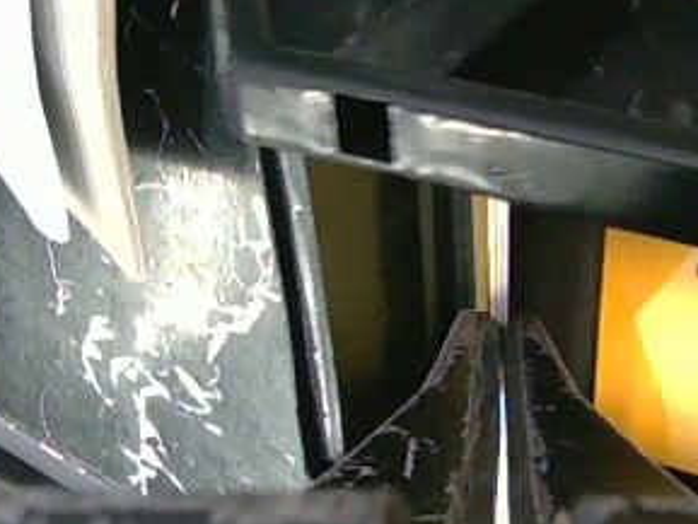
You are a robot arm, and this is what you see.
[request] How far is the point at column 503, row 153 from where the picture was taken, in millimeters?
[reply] Approx. 90mm
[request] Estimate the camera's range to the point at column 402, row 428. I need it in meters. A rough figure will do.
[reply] Approx. 0.10m
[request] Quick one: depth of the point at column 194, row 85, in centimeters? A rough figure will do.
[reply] Approx. 22cm
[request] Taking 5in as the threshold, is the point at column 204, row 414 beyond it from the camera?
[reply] Yes
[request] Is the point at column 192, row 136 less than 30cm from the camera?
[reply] Yes
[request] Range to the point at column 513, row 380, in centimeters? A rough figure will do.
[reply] Approx. 11cm
